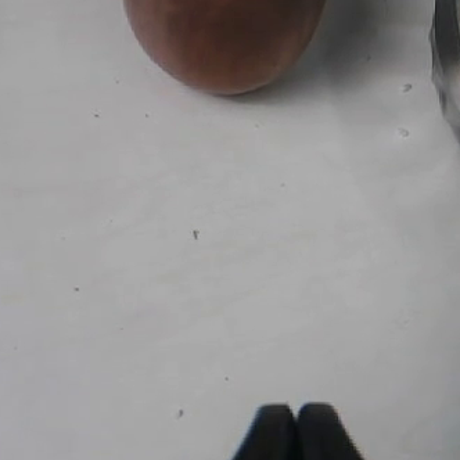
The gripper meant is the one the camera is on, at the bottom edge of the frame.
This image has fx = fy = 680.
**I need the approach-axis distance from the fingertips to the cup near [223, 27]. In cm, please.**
13.8 centimetres

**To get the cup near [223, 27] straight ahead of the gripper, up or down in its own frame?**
up

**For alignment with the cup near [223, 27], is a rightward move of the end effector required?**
no

